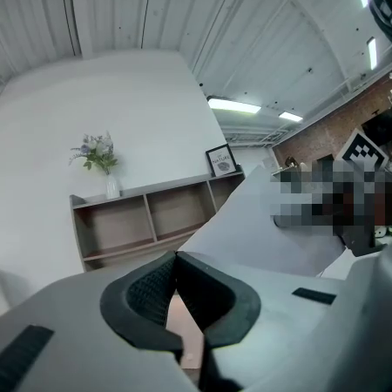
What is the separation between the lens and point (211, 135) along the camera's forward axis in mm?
945

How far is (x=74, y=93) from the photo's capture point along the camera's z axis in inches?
22.47

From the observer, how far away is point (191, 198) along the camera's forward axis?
2.520 feet

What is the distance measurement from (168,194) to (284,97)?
4.135 m

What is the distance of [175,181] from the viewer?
0.755m

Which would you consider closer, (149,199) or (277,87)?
(149,199)

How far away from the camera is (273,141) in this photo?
217.38 inches

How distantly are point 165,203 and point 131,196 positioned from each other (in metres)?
0.217

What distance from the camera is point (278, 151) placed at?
5602 millimetres

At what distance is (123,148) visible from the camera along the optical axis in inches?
26.28

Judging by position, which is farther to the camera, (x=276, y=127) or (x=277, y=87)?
(x=276, y=127)

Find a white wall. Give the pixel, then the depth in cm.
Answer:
(69, 115), 54.7 cm

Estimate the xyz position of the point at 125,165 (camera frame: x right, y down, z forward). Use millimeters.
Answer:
(-393, -168, 656)

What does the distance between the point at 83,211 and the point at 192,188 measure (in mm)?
597

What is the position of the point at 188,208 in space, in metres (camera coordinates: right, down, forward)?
(-0.041, 0.073, 0.751)

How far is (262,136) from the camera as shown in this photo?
191.21 inches

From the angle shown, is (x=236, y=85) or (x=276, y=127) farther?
(x=276, y=127)

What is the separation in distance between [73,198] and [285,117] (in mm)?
4703
